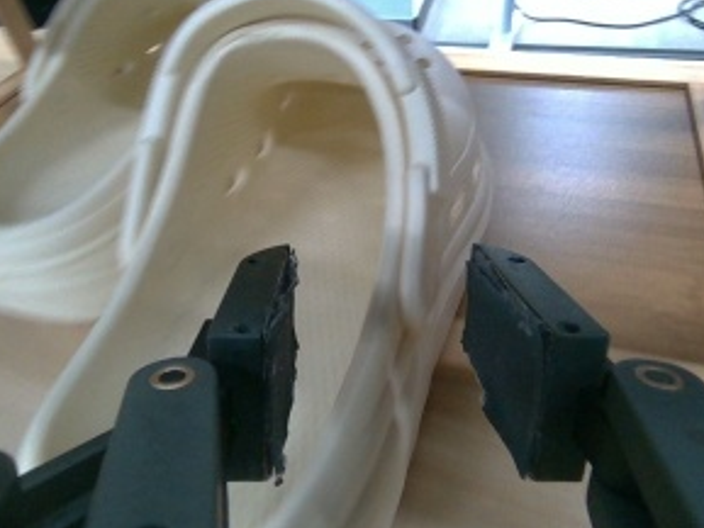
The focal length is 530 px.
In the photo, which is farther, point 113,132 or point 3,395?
point 113,132

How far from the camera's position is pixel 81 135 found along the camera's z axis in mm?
261

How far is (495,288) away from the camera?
0.089m

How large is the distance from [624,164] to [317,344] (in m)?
0.174

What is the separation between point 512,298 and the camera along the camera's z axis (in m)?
0.083

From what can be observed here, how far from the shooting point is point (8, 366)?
21.1cm

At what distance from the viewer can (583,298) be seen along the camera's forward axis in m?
0.207

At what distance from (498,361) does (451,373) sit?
0.352 feet

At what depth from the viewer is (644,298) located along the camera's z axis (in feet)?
0.670

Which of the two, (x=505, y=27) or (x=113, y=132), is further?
(x=505, y=27)

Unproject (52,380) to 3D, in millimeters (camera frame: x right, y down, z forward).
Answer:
(-119, 46, 206)

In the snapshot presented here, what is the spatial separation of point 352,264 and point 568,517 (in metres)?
0.119

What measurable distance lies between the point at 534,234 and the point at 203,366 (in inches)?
7.49

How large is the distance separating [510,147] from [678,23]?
169.0 centimetres

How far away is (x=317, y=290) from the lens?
0.706ft

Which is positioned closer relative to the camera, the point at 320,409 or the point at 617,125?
the point at 320,409

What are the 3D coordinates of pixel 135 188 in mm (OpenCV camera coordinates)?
(-77, -27, 186)

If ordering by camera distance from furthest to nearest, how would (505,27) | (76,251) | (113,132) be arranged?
(505,27)
(113,132)
(76,251)

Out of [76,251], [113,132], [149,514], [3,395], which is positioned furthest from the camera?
[113,132]

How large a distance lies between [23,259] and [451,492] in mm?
160

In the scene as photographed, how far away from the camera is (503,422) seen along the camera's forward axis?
0.288 ft

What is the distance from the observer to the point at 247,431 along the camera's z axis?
0.077m

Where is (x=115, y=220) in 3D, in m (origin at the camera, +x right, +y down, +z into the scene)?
(-0.084, -0.016, 0.185)
